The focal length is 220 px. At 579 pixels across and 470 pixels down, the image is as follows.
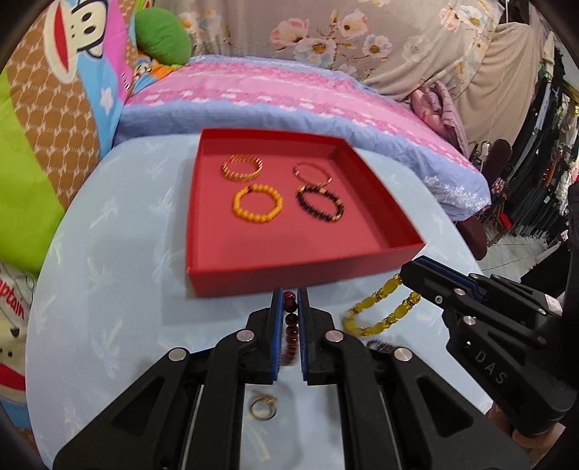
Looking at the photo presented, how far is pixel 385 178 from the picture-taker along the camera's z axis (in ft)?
1.293

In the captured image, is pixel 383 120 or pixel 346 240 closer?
pixel 346 240

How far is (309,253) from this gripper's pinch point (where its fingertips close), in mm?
113

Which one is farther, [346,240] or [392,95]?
[392,95]

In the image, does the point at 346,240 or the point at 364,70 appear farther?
the point at 364,70

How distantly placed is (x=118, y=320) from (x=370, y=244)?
0.291m

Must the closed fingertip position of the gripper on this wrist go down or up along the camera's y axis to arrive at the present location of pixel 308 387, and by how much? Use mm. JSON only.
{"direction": "down", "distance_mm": 92}

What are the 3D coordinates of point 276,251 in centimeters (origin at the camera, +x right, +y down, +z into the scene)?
(-1.4, 1.7, 23.3)

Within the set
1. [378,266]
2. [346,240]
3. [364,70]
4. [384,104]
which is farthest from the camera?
[364,70]

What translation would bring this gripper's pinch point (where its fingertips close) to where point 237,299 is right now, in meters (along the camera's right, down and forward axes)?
(-0.046, 0.023, 0.061)

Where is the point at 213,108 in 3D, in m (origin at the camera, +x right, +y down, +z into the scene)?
(-0.156, -0.259, 0.382)

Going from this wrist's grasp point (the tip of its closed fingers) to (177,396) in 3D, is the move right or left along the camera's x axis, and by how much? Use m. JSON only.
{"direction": "left", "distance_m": 0.033}

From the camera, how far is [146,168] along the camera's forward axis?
277 mm

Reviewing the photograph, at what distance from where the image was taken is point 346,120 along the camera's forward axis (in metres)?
0.484

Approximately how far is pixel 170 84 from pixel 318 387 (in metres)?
0.728

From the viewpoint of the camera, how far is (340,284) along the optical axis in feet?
0.733

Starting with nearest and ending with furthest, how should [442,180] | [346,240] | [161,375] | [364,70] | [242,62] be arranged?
[161,375], [346,240], [442,180], [242,62], [364,70]

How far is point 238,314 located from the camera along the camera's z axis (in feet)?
0.599

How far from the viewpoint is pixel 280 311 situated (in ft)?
0.325

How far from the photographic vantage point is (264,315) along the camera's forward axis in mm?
97

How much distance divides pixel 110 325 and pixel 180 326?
72mm

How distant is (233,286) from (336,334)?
11.7 centimetres

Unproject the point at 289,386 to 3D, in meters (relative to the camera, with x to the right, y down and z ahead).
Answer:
(0.000, 0.123, 0.151)

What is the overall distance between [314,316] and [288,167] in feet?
0.935

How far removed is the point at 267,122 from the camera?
42.2 centimetres

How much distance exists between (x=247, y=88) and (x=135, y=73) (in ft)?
1.141

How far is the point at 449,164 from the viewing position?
568 millimetres
